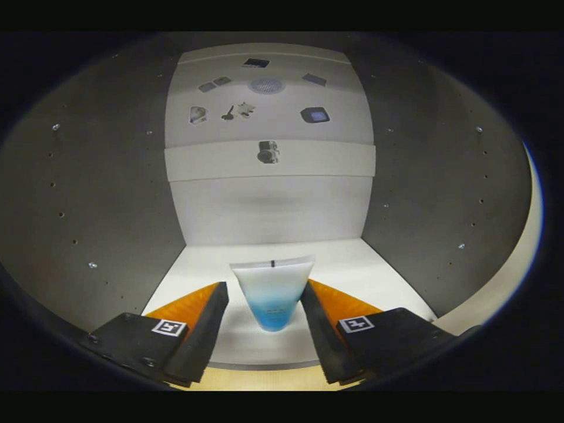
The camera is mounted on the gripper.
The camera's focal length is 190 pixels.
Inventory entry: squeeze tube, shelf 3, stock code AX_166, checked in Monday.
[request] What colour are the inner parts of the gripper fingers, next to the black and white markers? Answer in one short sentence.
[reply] They are orange.
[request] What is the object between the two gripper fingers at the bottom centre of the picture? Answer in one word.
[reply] Tube
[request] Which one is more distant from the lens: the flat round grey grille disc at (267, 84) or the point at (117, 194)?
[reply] The flat round grey grille disc is further.
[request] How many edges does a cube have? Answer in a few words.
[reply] Twelve edges
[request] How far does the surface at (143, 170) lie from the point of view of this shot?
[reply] It's about 20.5 cm away.
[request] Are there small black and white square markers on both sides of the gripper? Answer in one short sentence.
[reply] Yes, there is one on each side.
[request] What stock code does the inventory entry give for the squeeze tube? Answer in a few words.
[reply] AX_166
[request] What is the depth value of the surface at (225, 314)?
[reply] About 18.6 cm from the camera.
